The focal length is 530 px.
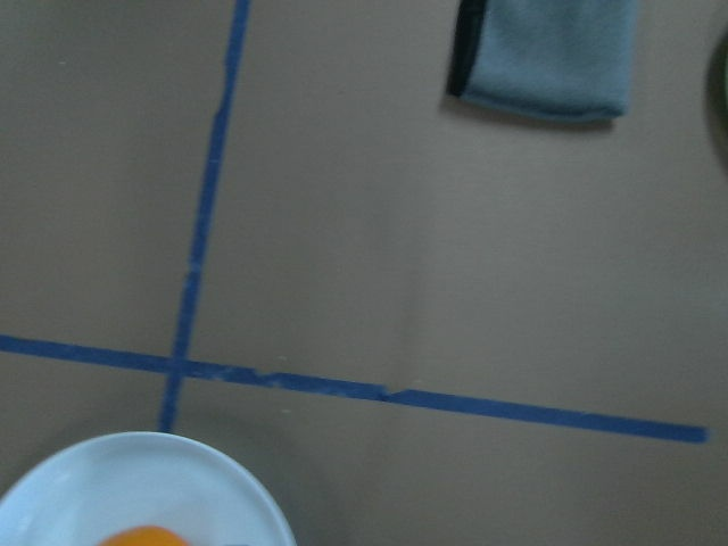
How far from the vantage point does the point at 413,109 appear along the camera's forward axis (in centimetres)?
35.2

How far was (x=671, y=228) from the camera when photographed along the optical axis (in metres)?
0.343

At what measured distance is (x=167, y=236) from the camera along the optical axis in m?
0.342

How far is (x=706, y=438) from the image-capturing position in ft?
1.074

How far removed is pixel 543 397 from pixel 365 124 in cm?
21.0

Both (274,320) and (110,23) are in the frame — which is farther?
(110,23)

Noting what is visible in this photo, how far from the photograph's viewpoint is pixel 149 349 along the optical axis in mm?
333

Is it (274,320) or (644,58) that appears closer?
(274,320)

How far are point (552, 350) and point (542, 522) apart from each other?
105 mm

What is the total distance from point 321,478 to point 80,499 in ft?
0.473

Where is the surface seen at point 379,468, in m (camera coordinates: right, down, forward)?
(0.009, 0.122, 0.326)

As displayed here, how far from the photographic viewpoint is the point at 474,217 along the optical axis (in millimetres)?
345

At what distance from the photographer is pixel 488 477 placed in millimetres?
325

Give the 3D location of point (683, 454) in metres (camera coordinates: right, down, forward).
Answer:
(0.198, 0.114, 0.326)

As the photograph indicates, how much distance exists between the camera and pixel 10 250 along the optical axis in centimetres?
34.0

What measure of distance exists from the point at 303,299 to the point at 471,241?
0.116 metres

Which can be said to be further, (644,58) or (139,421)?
(644,58)

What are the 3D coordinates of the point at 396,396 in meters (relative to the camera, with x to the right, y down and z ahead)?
(0.019, 0.079, 0.331)

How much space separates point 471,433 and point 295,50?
27.7 centimetres

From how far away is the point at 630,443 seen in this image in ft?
1.074

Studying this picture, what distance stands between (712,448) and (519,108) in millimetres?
248
